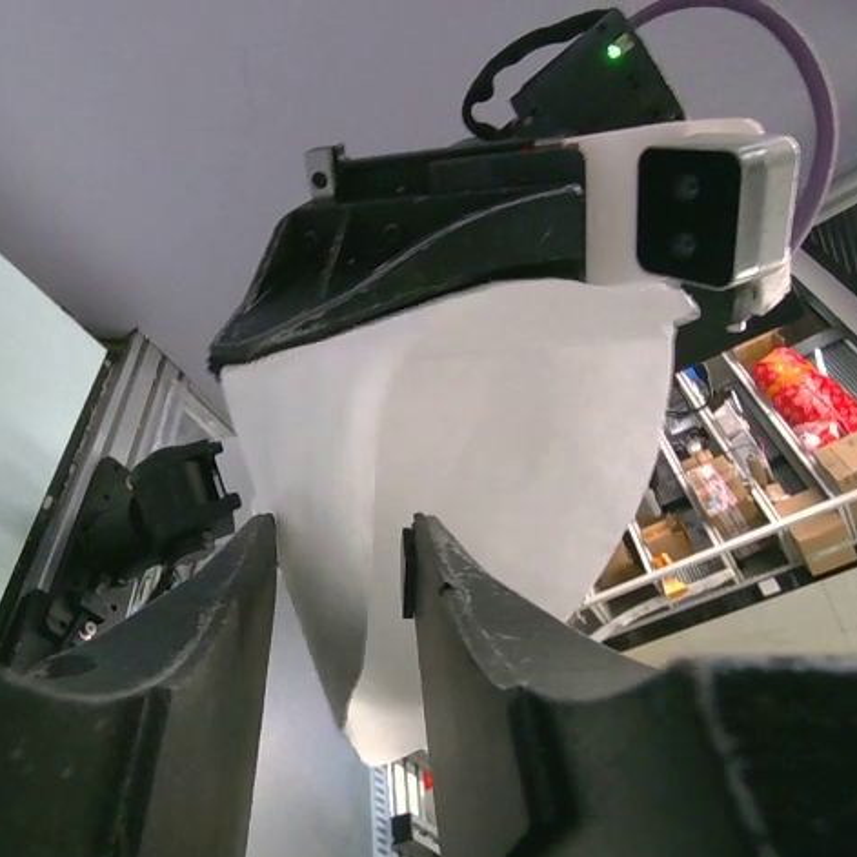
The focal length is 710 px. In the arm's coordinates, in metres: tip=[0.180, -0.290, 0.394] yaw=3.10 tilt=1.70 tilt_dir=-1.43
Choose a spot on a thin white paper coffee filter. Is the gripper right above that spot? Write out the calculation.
Thin white paper coffee filter: at (497, 410)
Where the gripper would land: (329, 533)
Error right in the image ≈ 0.010 m
Error up in the image ≈ 0.024 m
Image right, in the arm's axes = (cos(yaw), sin(yaw)) = (cos(3.10), sin(3.10)) = (-0.999, 0.042)
Image up, in the arm's axes = (-sin(yaw), cos(yaw)) = (-0.042, -0.999)
Move = error right × image right + error up × image up = 0.010 × (-0.999, 0.042) + 0.024 × (-0.042, -0.999) = (-0.011, -0.024) m
Goal = tip + move = (0.180, -0.290) + (-0.011, -0.024) = (0.169, -0.314) m
Distance to move = √((-0.011)² + (-0.024)²) = 0.026 m
Lined up (within 0.02 m)? 0.026 ≥ 0.02, so no
